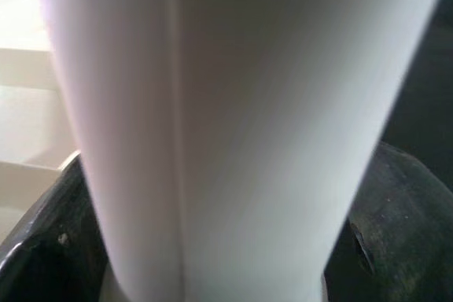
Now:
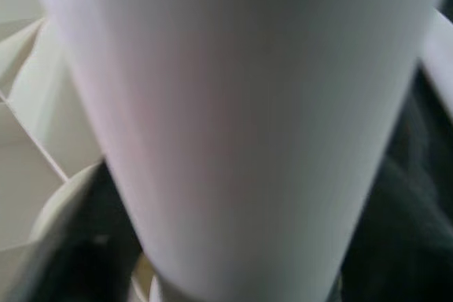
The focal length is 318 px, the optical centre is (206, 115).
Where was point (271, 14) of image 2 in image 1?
out of view
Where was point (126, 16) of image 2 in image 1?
out of view
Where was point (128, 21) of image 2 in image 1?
out of view
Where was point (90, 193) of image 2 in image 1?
on the gripper
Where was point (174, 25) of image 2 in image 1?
out of view
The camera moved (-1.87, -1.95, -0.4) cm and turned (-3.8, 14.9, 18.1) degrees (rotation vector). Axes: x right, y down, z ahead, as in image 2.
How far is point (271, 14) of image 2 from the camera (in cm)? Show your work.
Match in image 1: out of view, so can't triangulate
Depth ≈ 4.1 cm
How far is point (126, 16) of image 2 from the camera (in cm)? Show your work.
Match in image 1: out of view, so can't triangulate
Depth ≈ 4.6 cm
